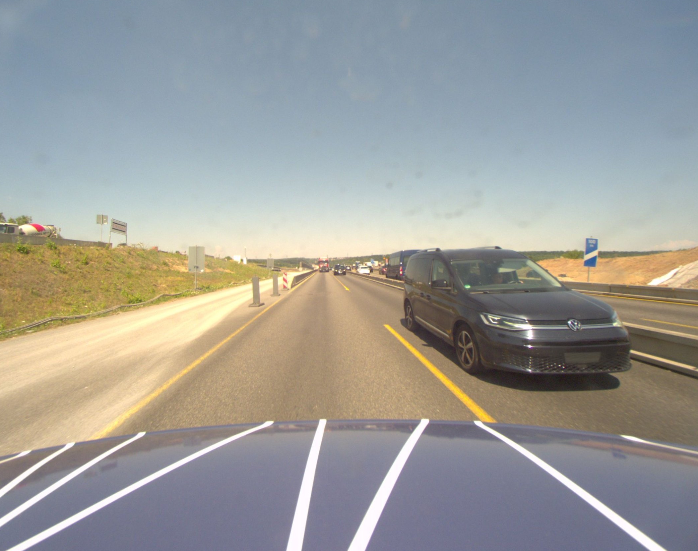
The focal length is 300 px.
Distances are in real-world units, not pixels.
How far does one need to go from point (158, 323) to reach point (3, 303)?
7377 mm

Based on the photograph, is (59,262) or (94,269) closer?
(59,262)

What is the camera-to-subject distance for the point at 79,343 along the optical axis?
6935 millimetres

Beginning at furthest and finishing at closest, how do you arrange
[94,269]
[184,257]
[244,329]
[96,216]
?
[184,257], [96,216], [94,269], [244,329]

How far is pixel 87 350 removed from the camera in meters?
6.22

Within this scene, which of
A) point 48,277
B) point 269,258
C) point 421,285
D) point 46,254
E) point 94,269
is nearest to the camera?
point 421,285

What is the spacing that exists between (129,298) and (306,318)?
1222 cm

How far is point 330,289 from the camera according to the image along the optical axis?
20952 millimetres

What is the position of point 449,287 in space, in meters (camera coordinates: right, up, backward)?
(2.32, -0.27, -7.31)

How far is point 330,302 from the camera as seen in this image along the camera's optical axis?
1389 cm

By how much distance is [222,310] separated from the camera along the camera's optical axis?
39.3ft

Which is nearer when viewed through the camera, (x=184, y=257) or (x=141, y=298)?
(x=141, y=298)

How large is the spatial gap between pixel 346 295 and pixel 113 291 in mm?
13360

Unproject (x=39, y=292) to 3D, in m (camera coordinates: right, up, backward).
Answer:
(-13.97, -0.77, -12.48)

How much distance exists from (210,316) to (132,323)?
2.41 meters

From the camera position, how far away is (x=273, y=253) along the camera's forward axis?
55.5 meters

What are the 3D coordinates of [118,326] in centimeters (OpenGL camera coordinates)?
(-732, -161, -899)

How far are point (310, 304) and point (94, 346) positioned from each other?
25.5ft

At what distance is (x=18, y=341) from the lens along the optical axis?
7510 millimetres

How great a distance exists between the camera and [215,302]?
1504 cm

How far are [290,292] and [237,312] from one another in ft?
26.9

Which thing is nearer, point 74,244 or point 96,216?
point 74,244

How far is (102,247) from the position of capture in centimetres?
2132
